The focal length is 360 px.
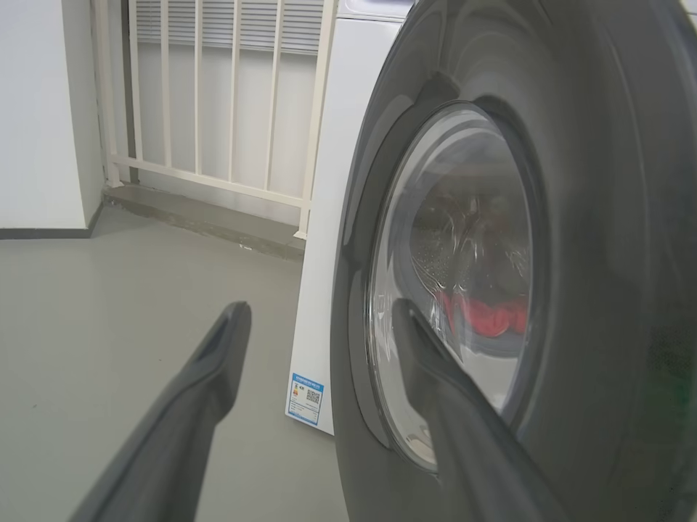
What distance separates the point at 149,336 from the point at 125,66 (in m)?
1.128

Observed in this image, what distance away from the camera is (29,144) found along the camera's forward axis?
1.173m

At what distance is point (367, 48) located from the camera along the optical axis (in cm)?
45.4

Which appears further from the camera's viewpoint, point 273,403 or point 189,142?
point 189,142

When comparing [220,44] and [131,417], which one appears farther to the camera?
[220,44]

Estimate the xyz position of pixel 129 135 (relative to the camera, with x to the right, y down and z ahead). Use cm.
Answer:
(-93.4, -53.5, 142.3)

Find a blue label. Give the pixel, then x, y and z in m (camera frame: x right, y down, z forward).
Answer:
(306, 399), at (-0.083, 0.273, 0.695)

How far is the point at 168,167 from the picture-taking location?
1410mm

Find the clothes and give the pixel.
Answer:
(483, 315)

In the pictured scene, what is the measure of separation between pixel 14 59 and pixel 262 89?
0.854 metres

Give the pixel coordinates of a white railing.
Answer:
(233, 109)

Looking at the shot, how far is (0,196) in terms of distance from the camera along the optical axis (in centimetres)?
119.6

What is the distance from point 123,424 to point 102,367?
19.4cm

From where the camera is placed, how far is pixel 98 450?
1.911 feet

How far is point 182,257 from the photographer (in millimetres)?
1301

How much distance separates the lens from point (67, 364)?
2.435ft

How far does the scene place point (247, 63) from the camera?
1.207 meters

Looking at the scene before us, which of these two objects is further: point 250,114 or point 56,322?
point 250,114

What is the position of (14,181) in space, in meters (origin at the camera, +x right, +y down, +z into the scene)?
(-1.257, -0.300, 1.197)

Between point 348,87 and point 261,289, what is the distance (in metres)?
0.838
